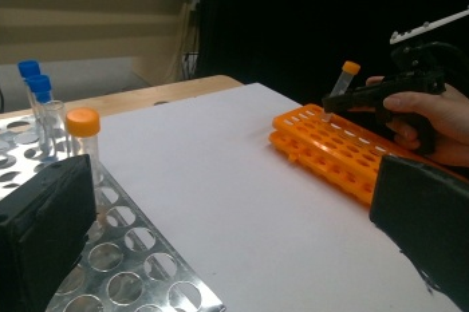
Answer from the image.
(1) How far should the jaws open to grab the cap at (82, 117)? In inches, please. Number only.
Solution: 0.8
(2) How far off is the orange plastic rack from whoever took this picture? In inches, please. Number only.
Solution: 15.3
(3) Q: distance between the orange plastic rack at (335, 147) and the cap at (82, 117)? In inches, please. Number only.
Solution: 12.9
